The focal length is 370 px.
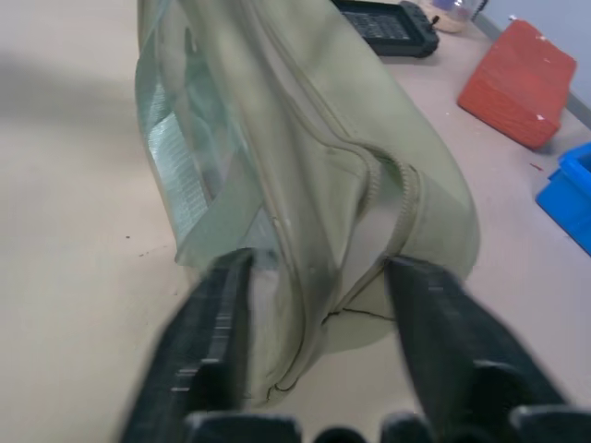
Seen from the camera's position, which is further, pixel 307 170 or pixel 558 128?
pixel 558 128

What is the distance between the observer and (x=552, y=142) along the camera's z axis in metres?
0.498

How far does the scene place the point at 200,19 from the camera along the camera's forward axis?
12.7 cm

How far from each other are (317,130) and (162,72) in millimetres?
114

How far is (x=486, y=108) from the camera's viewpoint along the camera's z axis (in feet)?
1.532

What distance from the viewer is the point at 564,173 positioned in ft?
1.208

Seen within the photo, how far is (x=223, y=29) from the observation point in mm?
120

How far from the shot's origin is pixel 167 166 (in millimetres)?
199

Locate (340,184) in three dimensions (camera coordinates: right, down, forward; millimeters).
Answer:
(13, -10, 101)

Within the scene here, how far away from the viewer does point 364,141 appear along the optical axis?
0.112m

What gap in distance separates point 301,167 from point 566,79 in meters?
0.627

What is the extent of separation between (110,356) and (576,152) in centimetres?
45.3

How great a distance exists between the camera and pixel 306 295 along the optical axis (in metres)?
0.089

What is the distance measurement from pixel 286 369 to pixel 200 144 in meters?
0.113

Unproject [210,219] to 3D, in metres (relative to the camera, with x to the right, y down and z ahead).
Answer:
(-0.030, -0.001, 0.135)

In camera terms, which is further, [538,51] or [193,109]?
[538,51]

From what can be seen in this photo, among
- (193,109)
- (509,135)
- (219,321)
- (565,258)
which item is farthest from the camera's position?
(509,135)
